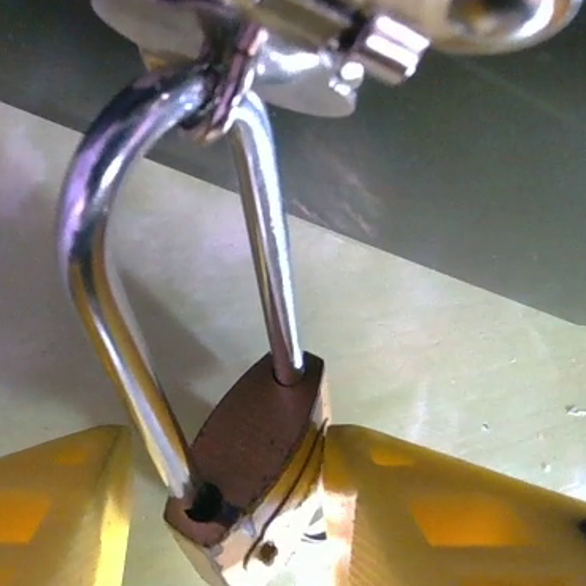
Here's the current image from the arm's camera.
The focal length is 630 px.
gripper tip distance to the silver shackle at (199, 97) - 5.5 cm.
